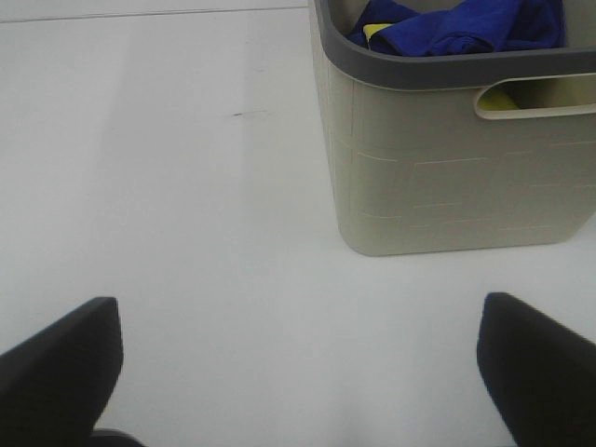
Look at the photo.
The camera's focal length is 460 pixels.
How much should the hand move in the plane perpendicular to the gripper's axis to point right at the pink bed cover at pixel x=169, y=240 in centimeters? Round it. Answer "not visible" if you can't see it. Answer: not visible
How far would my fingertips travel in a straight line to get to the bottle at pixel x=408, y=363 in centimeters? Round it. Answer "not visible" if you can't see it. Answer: not visible
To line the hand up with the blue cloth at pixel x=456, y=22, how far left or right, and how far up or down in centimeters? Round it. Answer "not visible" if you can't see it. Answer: I'd say 15 cm to the right and 8 cm up.
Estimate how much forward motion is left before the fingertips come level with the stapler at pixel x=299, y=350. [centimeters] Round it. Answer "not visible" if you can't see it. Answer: not visible
